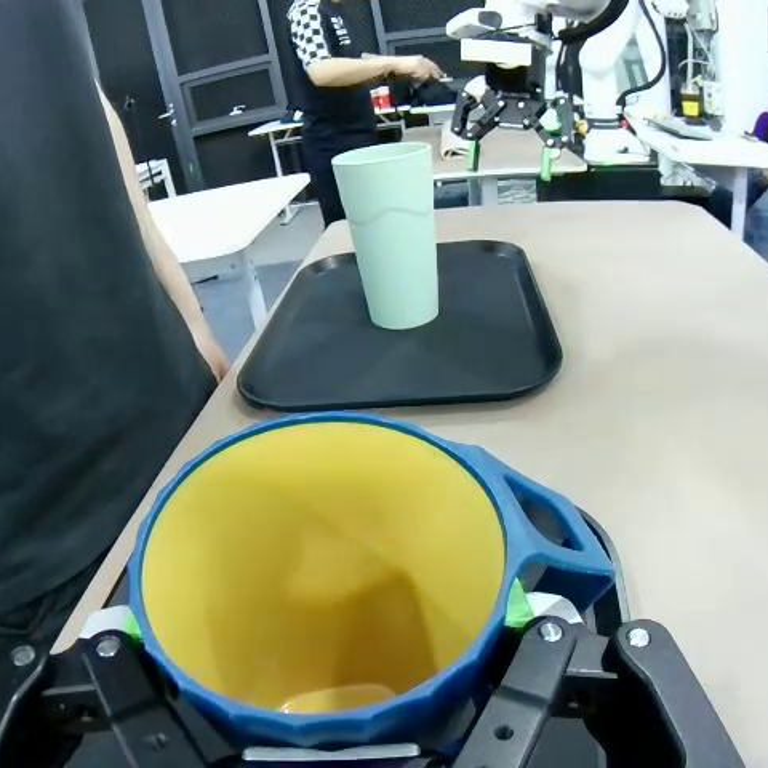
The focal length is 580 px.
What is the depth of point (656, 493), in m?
0.300
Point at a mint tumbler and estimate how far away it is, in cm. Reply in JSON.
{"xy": [386, 183], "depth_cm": 45.6}
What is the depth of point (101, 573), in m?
0.328
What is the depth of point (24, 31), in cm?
28.2
